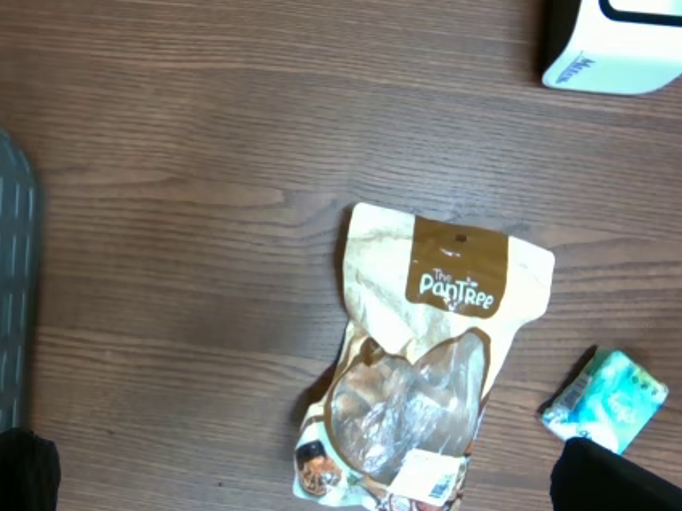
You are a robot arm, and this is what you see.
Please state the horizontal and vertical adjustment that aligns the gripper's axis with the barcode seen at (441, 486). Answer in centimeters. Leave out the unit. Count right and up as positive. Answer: 10.2, -22.7
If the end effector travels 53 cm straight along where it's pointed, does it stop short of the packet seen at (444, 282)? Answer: No.
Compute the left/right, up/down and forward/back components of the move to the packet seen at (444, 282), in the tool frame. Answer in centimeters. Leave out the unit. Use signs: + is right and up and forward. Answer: 9.8, -8.7, 24.5
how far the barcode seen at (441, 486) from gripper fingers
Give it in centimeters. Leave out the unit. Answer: 31.8
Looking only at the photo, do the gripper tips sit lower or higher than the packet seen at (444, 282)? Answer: Lower.
